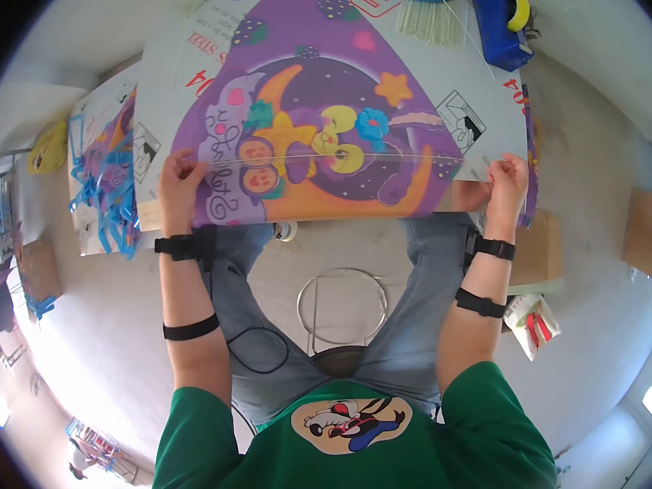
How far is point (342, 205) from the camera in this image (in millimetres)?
398

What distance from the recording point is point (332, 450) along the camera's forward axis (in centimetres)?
19.8

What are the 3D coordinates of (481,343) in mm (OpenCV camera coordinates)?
(226, 146, 295)

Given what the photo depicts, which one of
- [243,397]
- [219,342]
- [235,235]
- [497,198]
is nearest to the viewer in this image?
[497,198]

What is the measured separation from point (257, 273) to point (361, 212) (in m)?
0.643

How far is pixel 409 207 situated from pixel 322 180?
0.149m

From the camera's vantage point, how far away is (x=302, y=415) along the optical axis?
0.889 ft

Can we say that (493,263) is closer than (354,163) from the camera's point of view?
Yes

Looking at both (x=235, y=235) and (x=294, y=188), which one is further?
(x=235, y=235)

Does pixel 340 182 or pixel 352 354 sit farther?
pixel 352 354

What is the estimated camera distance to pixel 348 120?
0.360 m

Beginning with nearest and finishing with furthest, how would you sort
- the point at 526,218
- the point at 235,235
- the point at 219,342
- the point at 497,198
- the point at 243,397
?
the point at 497,198, the point at 219,342, the point at 243,397, the point at 235,235, the point at 526,218

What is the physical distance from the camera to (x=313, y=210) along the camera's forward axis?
1.320 ft

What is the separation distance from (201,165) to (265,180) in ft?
0.360

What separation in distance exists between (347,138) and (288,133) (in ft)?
0.305

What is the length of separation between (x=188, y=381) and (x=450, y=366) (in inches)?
15.29

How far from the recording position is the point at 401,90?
340mm

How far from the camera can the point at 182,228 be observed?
31.4 centimetres

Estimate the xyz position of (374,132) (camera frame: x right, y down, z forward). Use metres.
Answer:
(0.074, -0.178, 0.364)

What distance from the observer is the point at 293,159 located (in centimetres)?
37.9

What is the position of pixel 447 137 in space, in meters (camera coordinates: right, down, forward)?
(0.200, -0.183, 0.358)

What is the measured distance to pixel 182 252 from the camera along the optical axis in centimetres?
32.3

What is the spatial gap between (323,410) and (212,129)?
46.3cm
